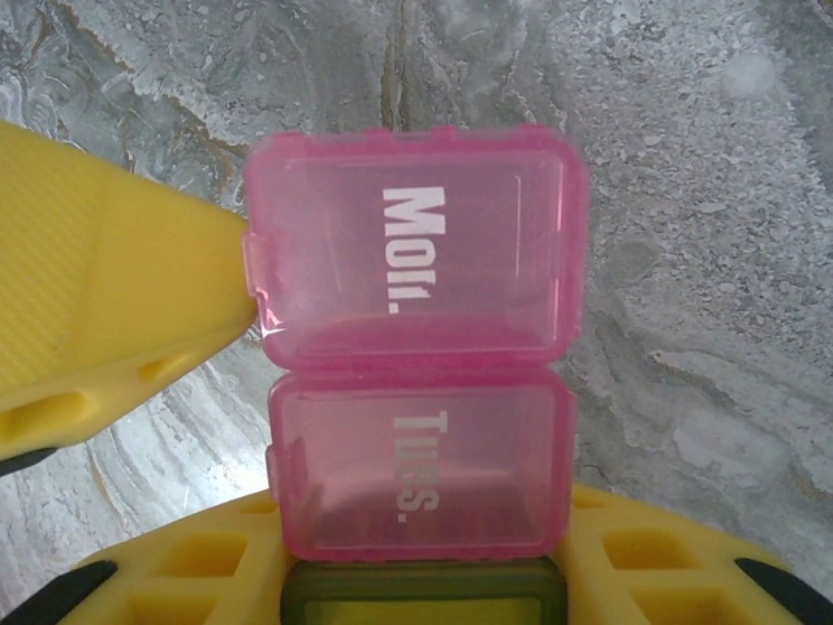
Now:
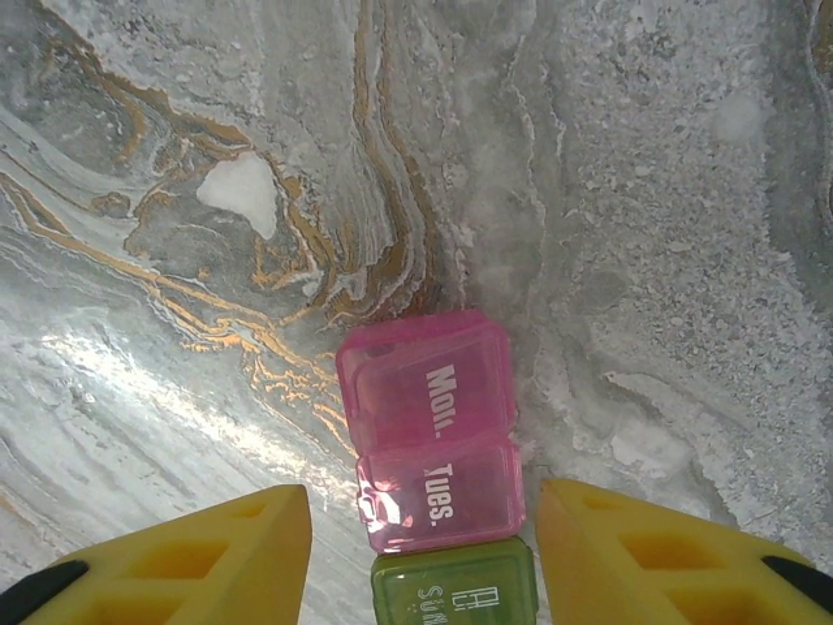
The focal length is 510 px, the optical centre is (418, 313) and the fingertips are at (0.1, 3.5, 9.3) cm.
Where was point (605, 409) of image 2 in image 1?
[658, 395]
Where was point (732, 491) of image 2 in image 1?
out of view
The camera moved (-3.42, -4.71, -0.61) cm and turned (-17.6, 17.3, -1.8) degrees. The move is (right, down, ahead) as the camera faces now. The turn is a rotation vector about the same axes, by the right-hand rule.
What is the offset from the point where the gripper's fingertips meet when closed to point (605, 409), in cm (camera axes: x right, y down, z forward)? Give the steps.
In image 1: (658, 395)
Lens distortion: small
Without the rotation = (658, 395) rotated by (17.6, -17.3, 1.8) degrees = (487, 240)
Disparity in y = 240 - 409 = -169 px
Pixels from centre = 240 - 313 = -73 px
Depth = (focal length * move down - pixels from centre * move ahead) / disparity = (510 * (-4.71) - (-73) * (-0.61)) / (-169) = (-2402.1 - 44.53) / (-169) = -2446.63 / (-169) = 14.5 cm
Right of the camera = (x - centre x) * depth / focal length = (605 - 418) * 14.5 / 510 = 5.3 cm
Down from the camera = (y - centre y) * depth / focal length = (409 - 313) * 14.5 / 510 = 2.7 cm
From the fingertips = (right, down, depth) - fingertips = (5.3, 2.7, 14.5) - (0.1, 3.5, 9.3) = (5.2, -0.8, 5.2) cm
Between the fingers? no
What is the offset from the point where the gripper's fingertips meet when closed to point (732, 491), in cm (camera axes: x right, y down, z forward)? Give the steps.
In image 1: out of view, so can't triangulate
Depth by eye ~ 15.3 cm
Right of the camera = (x - centre x) * depth / focal length = (732 - 418) * 15.3 / 510 = 9.4 cm
Down from the camera = (y - centre y) * depth / focal length = (491 - 313) * 15.3 / 510 = 5.3 cm
From the fingertips = (right, down, depth) - fingertips = (9.4, 5.3, 15.3) - (0.1, 3.5, 9.3) = (9.3, 1.8, 6.0) cm
Between the fingers? no
